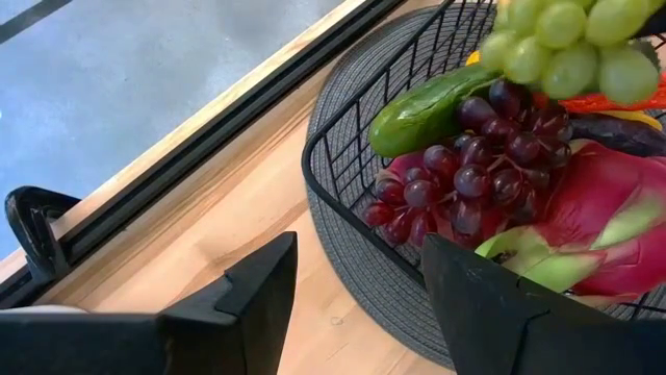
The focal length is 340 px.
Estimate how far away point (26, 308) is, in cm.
26.4
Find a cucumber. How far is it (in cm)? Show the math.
Location: (412, 124)
Edge pixels: (371, 143), (489, 84)
Apparent span = √((489 − 371)² + (143 − 84)²) = 132 px
Physical span ≈ 8.2 cm
Distance = focal length × physical span / apparent span = 340 × 8.2 / 132 = 21.1 cm
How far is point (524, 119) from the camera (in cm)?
19.8
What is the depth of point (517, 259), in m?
0.165
